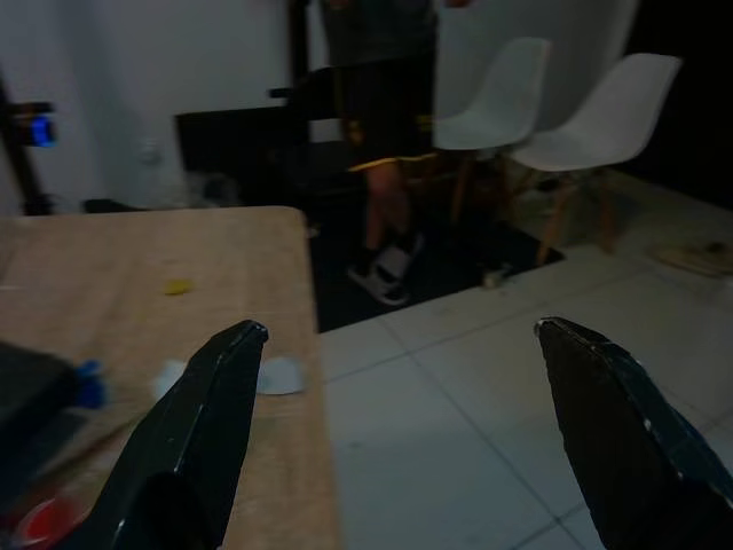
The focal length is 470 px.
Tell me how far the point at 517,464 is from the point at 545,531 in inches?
5.81

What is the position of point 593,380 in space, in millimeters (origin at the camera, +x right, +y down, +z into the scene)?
(41, 19, 86)

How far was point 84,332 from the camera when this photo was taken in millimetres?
342

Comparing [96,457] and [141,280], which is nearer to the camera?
[96,457]

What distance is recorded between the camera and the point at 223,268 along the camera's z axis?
0.421 meters

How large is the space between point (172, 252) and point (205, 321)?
0.398 feet

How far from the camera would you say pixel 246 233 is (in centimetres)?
47.9

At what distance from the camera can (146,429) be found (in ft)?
0.243

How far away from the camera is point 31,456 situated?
0.780 ft

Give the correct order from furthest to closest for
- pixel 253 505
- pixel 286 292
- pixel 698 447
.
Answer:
pixel 286 292 → pixel 253 505 → pixel 698 447

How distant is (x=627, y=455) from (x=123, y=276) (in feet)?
1.386

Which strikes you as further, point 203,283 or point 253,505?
point 203,283

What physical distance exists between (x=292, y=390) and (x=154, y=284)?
0.185 metres

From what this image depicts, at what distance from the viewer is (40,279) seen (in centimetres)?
40.5

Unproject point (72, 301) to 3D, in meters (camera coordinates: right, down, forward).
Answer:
(-0.240, 0.021, 0.375)

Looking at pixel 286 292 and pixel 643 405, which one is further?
pixel 286 292

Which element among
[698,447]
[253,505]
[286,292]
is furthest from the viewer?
[286,292]

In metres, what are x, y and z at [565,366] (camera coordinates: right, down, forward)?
(0.039, 0.019, 0.096)

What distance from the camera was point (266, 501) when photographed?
0.226m

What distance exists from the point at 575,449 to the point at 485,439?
106.9 cm

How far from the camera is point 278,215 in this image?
513 mm

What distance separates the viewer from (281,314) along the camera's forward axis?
0.364m

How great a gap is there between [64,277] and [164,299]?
0.343ft
